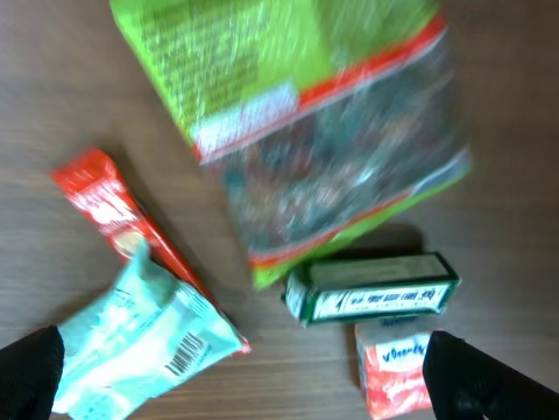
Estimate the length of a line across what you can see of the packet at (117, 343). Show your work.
True span ≈ 6.5 cm
Endpoints: (83, 310), (166, 390)
Apparent span = √((166 − 83)² + (390 − 310)²) = 115 px
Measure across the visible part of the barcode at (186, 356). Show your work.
True span ≈ 2.3 cm
Endpoints: (175, 373), (199, 337)
Apparent span = √((199 − 175)² + (373 − 337)²) = 43 px
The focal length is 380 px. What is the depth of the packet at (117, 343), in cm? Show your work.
Depth = focal length × true span / apparent span = 380 × 6.5 / 115 = 21.5 cm
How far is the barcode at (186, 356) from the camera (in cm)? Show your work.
Depth = focal length × true span / apparent span = 380 × 2.3 / 43 = 20.3 cm
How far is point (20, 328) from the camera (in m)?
0.22
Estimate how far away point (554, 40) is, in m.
0.21
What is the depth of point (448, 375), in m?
0.08
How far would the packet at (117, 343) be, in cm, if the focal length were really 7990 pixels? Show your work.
Depth = focal length × true span / apparent span = 7990 × 6.5 / 115 = 451.6 cm
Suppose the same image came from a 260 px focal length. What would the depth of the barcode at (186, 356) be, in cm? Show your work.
Depth = focal length × true span / apparent span = 260 × 2.3 / 43 = 13.9 cm
